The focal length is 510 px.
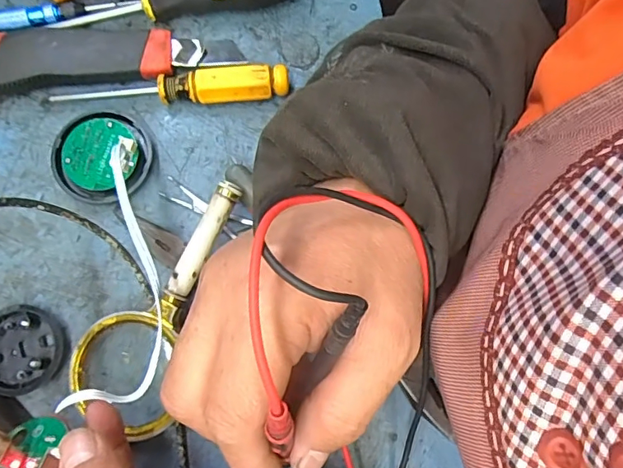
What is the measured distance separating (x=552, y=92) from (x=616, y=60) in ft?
0.104

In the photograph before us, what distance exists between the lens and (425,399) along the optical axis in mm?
274

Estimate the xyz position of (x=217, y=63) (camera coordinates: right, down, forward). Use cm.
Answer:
(-5.9, -10.7, 32.0)

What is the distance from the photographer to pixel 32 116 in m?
0.320

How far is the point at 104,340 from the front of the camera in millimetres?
296

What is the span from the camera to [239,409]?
175mm

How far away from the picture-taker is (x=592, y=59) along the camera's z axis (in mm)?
216

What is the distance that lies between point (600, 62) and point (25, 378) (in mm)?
327

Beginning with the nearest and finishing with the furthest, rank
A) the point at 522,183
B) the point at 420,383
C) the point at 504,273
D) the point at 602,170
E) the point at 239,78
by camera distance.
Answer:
the point at 602,170 < the point at 504,273 < the point at 522,183 < the point at 420,383 < the point at 239,78

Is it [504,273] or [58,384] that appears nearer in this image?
[504,273]

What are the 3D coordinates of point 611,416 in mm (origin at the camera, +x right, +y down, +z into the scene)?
(82, 50, 139)

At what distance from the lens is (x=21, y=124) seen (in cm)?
32.0

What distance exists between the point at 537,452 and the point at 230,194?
0.617 feet

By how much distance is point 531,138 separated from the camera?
22.3 centimetres

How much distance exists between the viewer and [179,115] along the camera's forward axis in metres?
0.323

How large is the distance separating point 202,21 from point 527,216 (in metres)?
0.247

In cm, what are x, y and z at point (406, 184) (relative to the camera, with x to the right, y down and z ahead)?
(3.8, -2.0, 20.4)

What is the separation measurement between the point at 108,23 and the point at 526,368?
31.9cm

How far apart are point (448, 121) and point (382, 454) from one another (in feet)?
0.597

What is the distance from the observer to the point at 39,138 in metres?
0.318

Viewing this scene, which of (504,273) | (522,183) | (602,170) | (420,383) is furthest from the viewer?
(420,383)
